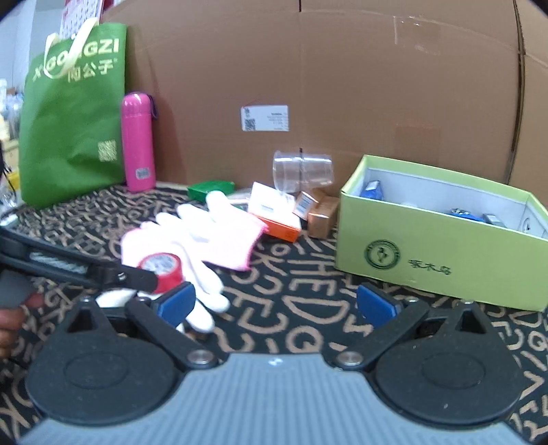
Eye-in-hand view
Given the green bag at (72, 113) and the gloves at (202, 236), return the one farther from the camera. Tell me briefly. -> The farther one is the green bag.
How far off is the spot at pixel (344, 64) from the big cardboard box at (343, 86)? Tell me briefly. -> Looks like 32 millimeters.
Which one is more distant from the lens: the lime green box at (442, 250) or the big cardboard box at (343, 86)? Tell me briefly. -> The big cardboard box, I'd say.
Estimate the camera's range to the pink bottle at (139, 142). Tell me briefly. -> Approximately 427 millimeters.
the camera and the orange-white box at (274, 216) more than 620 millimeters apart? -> no
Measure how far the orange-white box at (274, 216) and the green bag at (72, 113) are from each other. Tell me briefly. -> Best guess: 491 millimeters.
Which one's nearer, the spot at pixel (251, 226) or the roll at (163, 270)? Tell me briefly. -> The roll at (163, 270) is in front.
